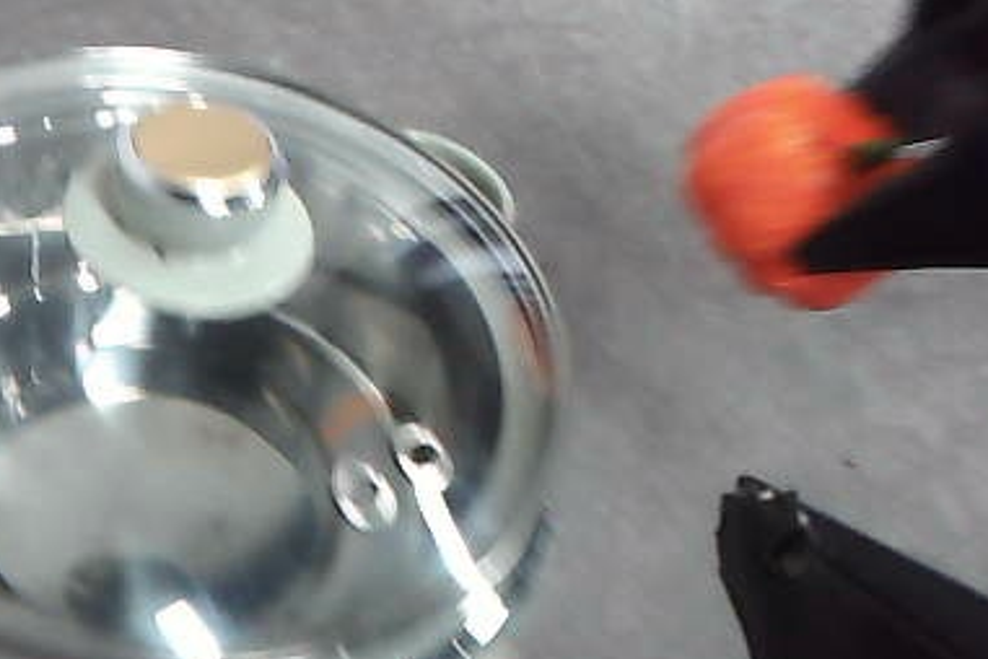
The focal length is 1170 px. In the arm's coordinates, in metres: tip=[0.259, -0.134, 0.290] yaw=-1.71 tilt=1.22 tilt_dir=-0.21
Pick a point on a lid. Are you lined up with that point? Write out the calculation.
Lid: at (203, 361)
Going straight down, the gripper lands: below the image
Offset right in the image ≈ -0.011 m
Offset up in the image ≈ 0.254 m
Image right, in the arm's axes = (cos(yaw), sin(yaw)) = (cos(-1.71), sin(-1.71)) = (-0.139, -0.990)
Image up, in the arm's axes = (-sin(yaw), cos(yaw)) = (0.990, -0.139)
Move = offset right × image right + offset up × image up = -0.011 × (-0.139, -0.990) + 0.254 × (0.990, -0.139) = (0.253, -0.024) m
Goal = tip + move = (0.259, -0.134) + (0.253, -0.024) = (0.512, -0.158) m
Length of the move = √(0.253² + (-0.024)²) = 0.254 m
Lined up (within 0.02 m)? 0.254 ≥ 0.02, so no
